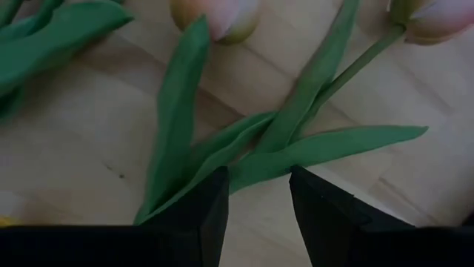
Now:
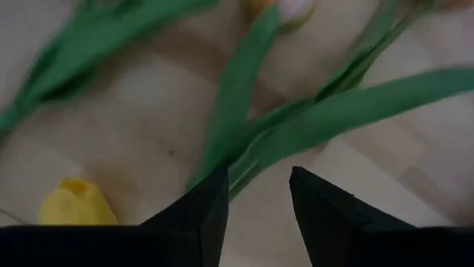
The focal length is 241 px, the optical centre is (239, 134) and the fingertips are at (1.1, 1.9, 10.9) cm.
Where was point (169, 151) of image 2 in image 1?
[118, 174]
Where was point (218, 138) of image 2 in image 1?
[160, 163]
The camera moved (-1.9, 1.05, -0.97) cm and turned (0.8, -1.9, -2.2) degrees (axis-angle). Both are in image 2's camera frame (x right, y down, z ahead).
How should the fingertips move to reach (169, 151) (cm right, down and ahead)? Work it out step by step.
Match in image 1: (118, 174)
Lens distortion: small
Without the rotation = (118, 174) rotated by (-0.8, 1.9, 2.2) degrees = (126, 172)
Shift in x = 126 - 169 = -43 px
Pixels from centre = 126 - 239 = -113 px
Depth = (focal length · move right - pixels from centre · move ahead) / shift = (241 · (-1.9) - (-113) · (-0.97)) / (-43) = (-457.9 - 109.61) / (-43) = -567.51 / (-43) = 13.2 cm
Right of the camera = (x - centre x) · depth / focal length = (169 - 239) · 13.2 / 241 = -3.8 cm
Down from the camera = (y - centre y) · depth / focal length = (151 - 134) · 13.2 / 241 = 0.9 cm
From the fingertips = (right, down, depth) - fingertips = (-3.8, 0.9, 13.2) - (1.1, 1.9, 10.9) = (-4.9, -1.0, 2.3) cm
If I closed now, would that point be between the fingertips? no
